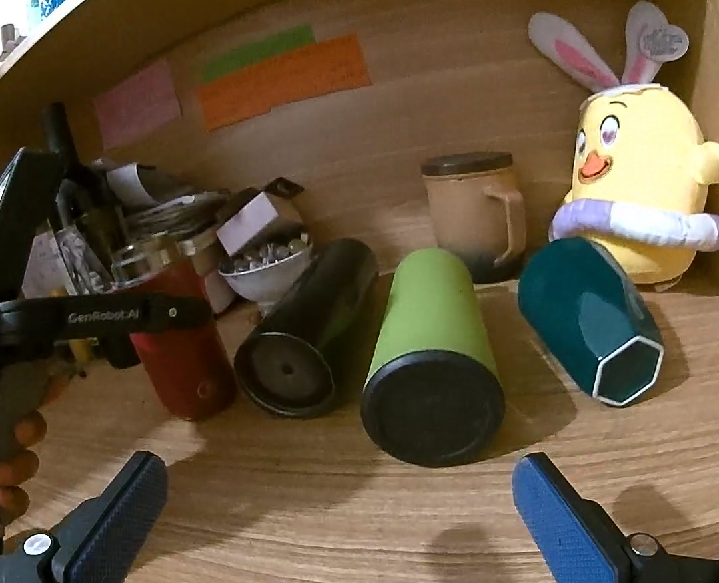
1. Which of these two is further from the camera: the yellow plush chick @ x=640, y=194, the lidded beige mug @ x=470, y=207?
the lidded beige mug
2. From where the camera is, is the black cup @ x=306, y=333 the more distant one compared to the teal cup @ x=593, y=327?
yes
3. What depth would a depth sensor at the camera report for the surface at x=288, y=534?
about 0.162 m
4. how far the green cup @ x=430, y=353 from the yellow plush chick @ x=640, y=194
about 0.224 m
